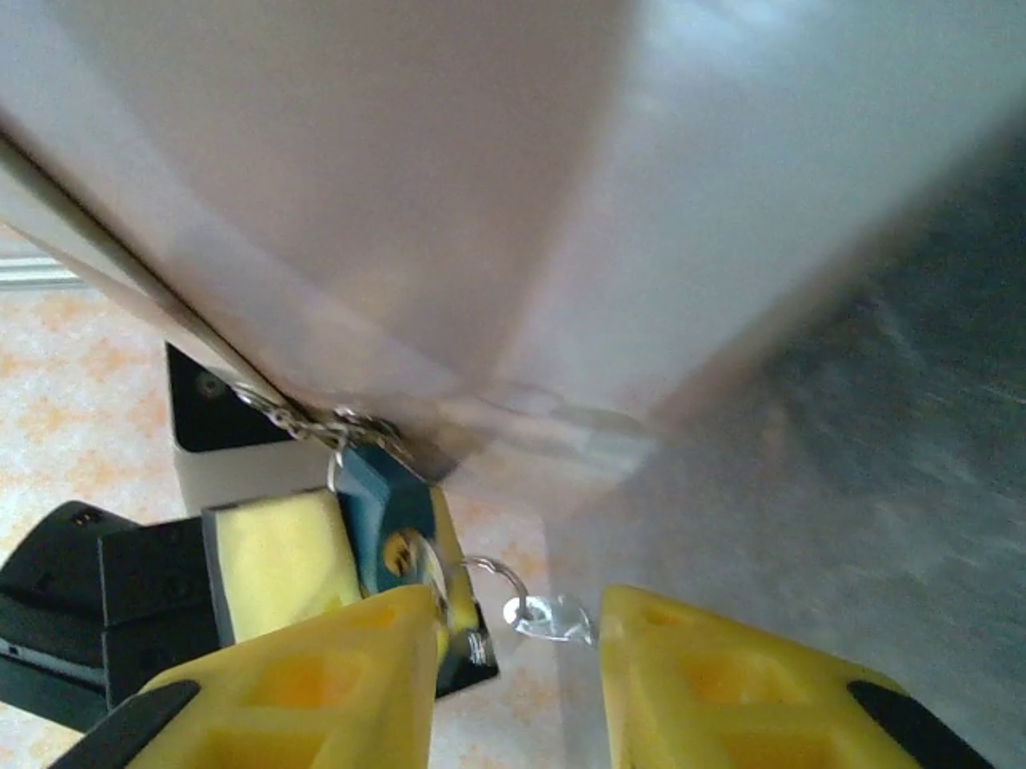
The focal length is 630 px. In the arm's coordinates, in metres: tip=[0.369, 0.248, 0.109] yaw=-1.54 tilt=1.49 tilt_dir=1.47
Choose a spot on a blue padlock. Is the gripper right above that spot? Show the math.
Blue padlock: at (382, 521)
Spot straight below the gripper: right of the image
Offset right in the image ≈ -0.023 m
Offset up in the image ≈ 0.003 m
Image right, in the arm's axes = (cos(yaw), sin(yaw)) = (cos(-1.54), sin(-1.54)) = (0.031, -1.000)
Image up, in the arm's axes = (-sin(yaw), cos(yaw)) = (1.000, 0.031)
Move = offset right × image right + offset up × image up = -0.023 × (0.031, -1.000) + 0.003 × (1.000, 0.031) = (0.002, 0.023) m
New position = tip + move = (0.369, 0.248) + (0.002, 0.023) = (0.371, 0.271) m
Distance to move = √(0.002² + 0.023²) = 0.023 m
Lined up (within 0.02 m)? 0.023 ≥ 0.02, so no
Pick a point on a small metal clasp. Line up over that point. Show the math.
Small metal clasp: at (335, 465)
Spot straight below the gripper: right of the image
Offset right in the image ≈ -0.042 m
Offset up in the image ≈ 0.005 m
Image right, in the arm's axes = (cos(yaw), sin(yaw)) = (cos(-1.54), sin(-1.54)) = (0.031, -1.000)
Image up, in the arm's axes = (-sin(yaw), cos(yaw)) = (1.000, 0.031)
Move = offset right × image right + offset up × image up = -0.042 × (0.031, -1.000) + 0.005 × (1.000, 0.031) = (0.004, 0.042) m
New position = tip + move = (0.369, 0.248) + (0.004, 0.042) = (0.373, 0.290) m
Distance to move = √(0.004² + 0.042²) = 0.042 m
Lined up already (within 0.02 m)? 0.042 ≥ 0.02, so no
